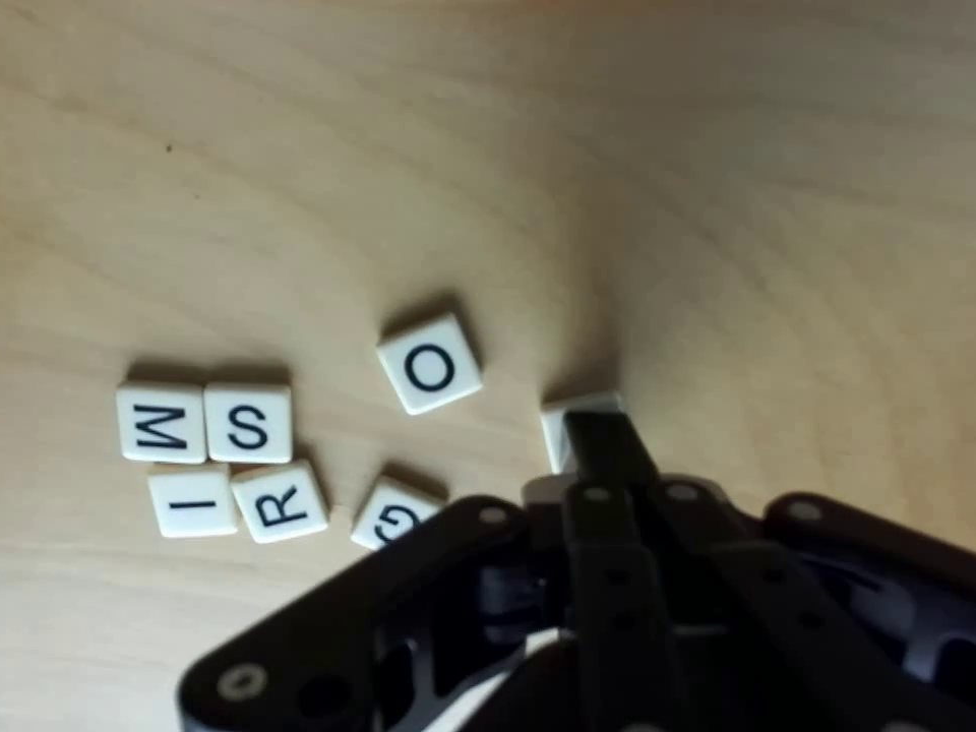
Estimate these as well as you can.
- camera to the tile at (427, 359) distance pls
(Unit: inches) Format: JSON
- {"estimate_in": 6}
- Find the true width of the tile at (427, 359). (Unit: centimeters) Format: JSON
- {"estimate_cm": 2}
